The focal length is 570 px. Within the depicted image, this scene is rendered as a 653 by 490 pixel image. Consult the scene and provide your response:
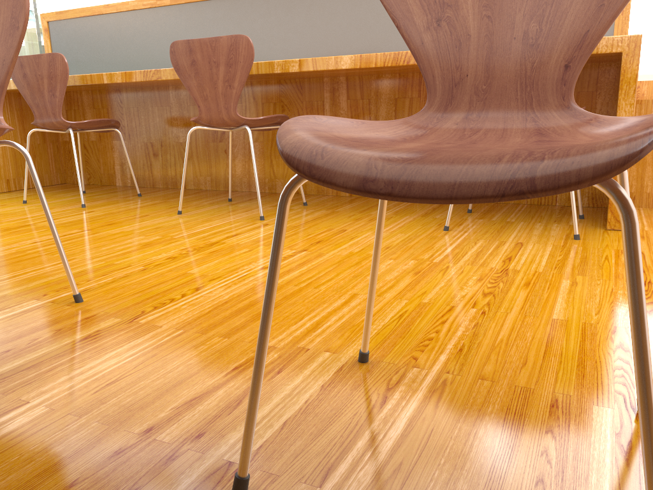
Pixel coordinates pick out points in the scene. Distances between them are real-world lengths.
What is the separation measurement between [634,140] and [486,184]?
11cm

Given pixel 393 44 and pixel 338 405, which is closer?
pixel 338 405

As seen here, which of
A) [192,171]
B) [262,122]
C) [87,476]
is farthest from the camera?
[192,171]

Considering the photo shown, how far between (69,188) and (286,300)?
8.40ft

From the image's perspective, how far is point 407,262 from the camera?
5.03ft

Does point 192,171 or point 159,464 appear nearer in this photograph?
point 159,464

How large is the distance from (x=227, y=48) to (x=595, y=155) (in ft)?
6.16

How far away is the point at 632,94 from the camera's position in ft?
5.73

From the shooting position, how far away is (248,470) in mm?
617

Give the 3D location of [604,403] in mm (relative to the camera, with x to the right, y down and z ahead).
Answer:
(386, 220, 786)

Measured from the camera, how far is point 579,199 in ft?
6.68

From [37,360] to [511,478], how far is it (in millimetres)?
788

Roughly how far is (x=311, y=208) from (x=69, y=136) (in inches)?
75.8

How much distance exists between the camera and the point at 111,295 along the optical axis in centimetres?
132

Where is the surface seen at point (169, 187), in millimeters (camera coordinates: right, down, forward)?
(-892, -329, 3222)

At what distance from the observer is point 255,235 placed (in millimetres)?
1919

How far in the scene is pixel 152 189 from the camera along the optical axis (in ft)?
10.4

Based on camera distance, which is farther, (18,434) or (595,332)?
(595,332)

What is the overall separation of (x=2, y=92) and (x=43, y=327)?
19.7 inches

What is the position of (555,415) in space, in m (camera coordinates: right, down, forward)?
(0.31, 0.23, 0.76)

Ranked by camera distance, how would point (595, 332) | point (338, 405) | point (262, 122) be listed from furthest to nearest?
point (262, 122) → point (595, 332) → point (338, 405)

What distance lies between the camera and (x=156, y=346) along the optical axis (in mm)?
1019

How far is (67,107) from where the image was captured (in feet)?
11.3
